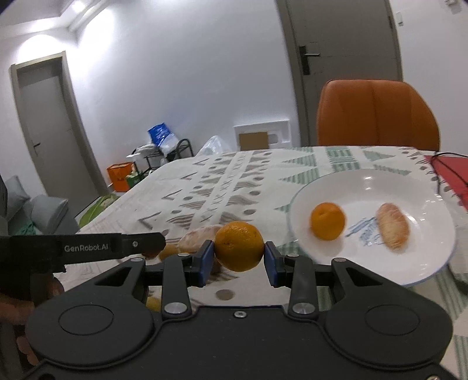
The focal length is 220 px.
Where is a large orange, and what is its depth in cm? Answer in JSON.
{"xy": [239, 244], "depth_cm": 12.4}
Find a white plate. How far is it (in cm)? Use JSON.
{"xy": [359, 191], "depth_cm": 27.6}
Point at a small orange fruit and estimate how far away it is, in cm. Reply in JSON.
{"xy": [327, 217], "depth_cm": 22.0}
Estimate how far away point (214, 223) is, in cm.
30.6
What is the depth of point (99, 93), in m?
1.953
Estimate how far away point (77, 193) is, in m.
2.147
